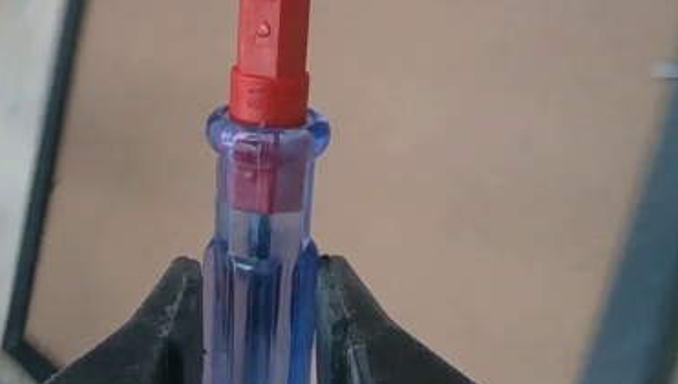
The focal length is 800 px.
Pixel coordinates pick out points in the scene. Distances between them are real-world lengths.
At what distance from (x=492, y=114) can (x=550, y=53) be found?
2.6 cm

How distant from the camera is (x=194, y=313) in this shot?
0.109 meters

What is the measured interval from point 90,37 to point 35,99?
96 mm

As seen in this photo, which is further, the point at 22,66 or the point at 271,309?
the point at 22,66

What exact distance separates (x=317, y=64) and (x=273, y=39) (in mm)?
190

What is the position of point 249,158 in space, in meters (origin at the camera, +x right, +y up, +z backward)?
(-0.015, 0.005, -0.127)

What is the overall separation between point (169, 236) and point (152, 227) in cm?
1.4

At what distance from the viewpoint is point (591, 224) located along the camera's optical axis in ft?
0.774

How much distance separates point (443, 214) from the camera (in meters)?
0.269

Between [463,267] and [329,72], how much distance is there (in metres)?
0.094

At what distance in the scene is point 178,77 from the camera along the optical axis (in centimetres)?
37.2

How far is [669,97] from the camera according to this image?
0.219 meters

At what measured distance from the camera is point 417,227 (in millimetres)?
276

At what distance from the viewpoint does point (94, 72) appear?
1.355 ft

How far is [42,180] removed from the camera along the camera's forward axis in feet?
1.419

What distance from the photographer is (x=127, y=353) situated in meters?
0.093

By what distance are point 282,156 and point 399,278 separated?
6.33 inches

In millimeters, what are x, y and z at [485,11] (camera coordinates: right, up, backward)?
(47, 59, -264)

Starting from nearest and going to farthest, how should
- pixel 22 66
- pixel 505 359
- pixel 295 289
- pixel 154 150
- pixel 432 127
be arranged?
pixel 295 289, pixel 505 359, pixel 432 127, pixel 154 150, pixel 22 66

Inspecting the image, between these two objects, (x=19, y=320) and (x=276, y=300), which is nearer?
(x=276, y=300)

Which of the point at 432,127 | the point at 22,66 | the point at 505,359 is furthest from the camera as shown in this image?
the point at 22,66

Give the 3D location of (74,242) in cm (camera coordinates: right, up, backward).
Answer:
(-14.4, -2.7, -42.0)

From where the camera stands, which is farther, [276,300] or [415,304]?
[415,304]
